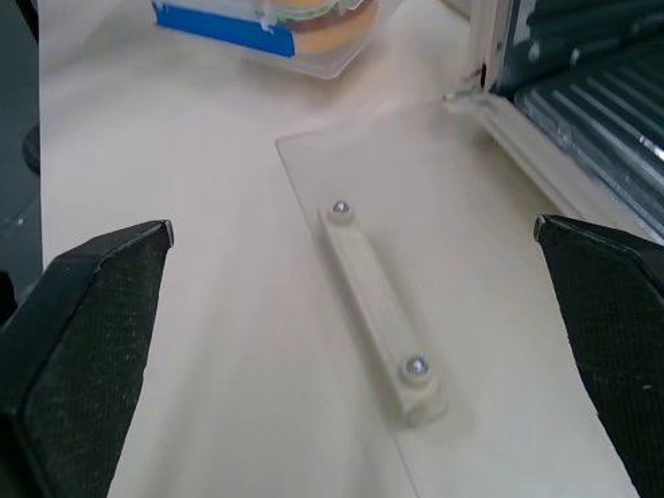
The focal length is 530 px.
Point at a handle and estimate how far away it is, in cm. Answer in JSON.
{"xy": [399, 346], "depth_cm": 24.0}
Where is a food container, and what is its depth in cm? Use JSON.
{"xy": [220, 10], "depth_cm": 37.7}
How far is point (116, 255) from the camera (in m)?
0.079
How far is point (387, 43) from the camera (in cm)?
46.3
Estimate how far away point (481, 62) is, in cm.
34.0
